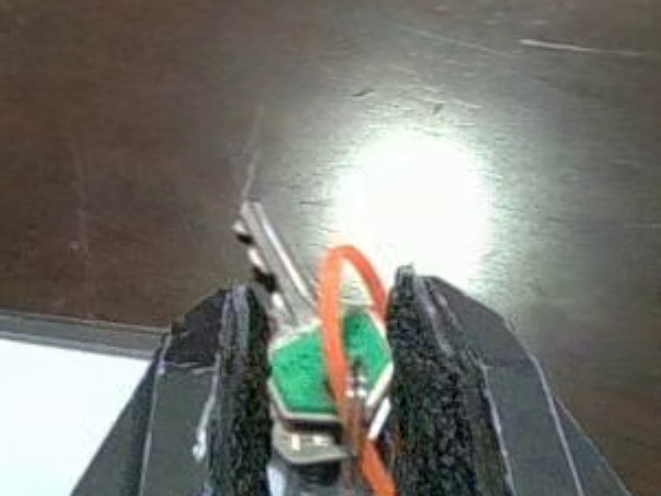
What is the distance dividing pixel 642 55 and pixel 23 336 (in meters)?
0.132

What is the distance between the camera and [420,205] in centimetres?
17.2

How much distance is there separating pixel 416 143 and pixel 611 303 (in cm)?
4.7

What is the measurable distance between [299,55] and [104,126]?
4.4 centimetres

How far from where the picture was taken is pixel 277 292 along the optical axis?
0.538 feet

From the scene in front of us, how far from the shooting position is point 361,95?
7.20 inches

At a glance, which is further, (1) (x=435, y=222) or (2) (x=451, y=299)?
(1) (x=435, y=222)

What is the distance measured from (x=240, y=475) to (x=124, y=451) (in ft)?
0.037

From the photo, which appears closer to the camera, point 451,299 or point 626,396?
point 451,299

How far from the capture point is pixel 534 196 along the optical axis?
0.558 ft

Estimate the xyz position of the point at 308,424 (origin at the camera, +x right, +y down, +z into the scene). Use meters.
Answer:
(-0.004, 0.028, 0.144)

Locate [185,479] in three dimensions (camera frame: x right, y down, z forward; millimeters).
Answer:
(-12, 20, 76)

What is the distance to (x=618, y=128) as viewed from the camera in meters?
0.175

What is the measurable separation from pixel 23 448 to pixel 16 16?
0.104m

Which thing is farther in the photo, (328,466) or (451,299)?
(328,466)

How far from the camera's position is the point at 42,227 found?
173mm

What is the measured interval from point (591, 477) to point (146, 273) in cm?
10.6

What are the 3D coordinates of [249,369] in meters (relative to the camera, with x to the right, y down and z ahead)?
(-0.009, 0.013, 0.096)

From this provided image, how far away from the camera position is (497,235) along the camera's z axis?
6.57 inches

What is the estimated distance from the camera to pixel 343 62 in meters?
0.187

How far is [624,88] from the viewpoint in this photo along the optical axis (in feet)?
0.589
